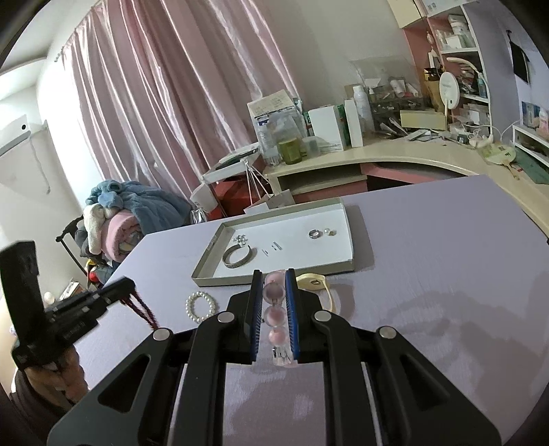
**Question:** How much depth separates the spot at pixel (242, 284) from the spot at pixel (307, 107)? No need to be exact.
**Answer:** 60 cm

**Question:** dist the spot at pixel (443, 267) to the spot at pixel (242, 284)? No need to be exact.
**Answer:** 33 cm

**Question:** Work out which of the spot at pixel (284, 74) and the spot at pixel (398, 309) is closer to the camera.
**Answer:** the spot at pixel (398, 309)

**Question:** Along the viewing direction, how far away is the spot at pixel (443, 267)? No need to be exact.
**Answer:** 23 cm

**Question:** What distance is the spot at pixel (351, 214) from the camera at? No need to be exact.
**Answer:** 42 cm

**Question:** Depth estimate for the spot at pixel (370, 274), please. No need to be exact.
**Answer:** 28 cm

